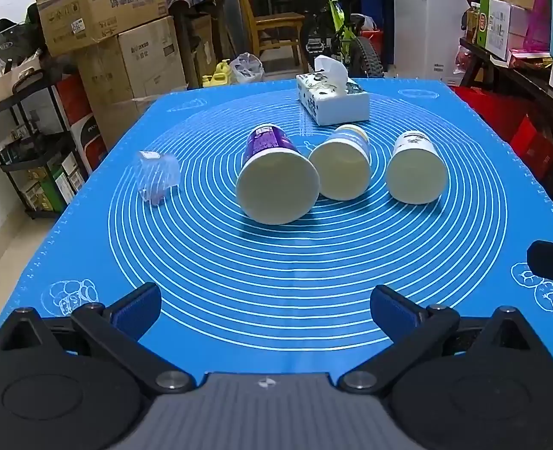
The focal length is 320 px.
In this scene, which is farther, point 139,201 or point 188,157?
point 188,157

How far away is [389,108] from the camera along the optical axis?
0.515 metres

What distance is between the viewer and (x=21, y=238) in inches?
42.20

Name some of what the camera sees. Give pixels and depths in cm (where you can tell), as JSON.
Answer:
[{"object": "light blue cup", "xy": [342, 168], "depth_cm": 32.3}, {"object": "purple cup", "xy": [277, 179], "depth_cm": 29.5}, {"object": "blue mat", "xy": [267, 273], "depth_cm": 28.2}, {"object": "small clear plastic cup", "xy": [158, 179]}, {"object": "white printed cup", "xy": [416, 170], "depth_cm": 30.2}, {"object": "tissue box", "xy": [333, 100], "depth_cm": 44.9}]

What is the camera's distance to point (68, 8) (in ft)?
2.180

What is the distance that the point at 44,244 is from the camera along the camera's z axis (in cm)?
33.4

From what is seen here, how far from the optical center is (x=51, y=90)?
2.826ft

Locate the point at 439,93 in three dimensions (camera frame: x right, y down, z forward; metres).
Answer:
(0.343, -0.269, 0.562)

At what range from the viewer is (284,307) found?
25.4cm

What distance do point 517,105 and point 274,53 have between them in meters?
2.094

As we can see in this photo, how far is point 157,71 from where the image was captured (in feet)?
3.474

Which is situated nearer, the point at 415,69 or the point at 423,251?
the point at 423,251

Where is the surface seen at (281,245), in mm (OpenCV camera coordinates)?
(5, 19, 305)

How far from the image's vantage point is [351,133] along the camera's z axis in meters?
0.341

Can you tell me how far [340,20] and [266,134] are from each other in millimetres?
1155

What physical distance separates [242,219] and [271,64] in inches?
85.45

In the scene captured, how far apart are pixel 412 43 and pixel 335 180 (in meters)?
1.576

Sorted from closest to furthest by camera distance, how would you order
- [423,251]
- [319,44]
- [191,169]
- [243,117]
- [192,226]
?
[423,251]
[192,226]
[191,169]
[243,117]
[319,44]
